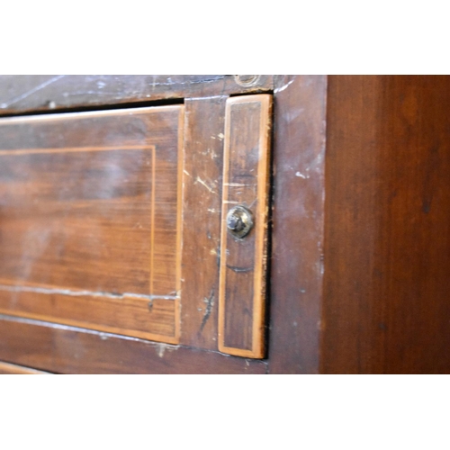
Would a 0.0078 metres slot accommodate the wooden molding strip @ (249, 246) widthwise?
No
Edge to edge, how wide is the metal fastener @ (239, 221)?
0.014 metres, roughly.
The wooden molding strip @ (249, 246) — how long is it?
About 0.114 metres.
What's the distance between the metal fastener @ (239, 221) and the wooden molding strip @ (249, 246)?
My estimate is 0.012 metres.
Compute the depth of the metal fastener @ (239, 221) in camera coordinates.
It's about 0.333 metres away.
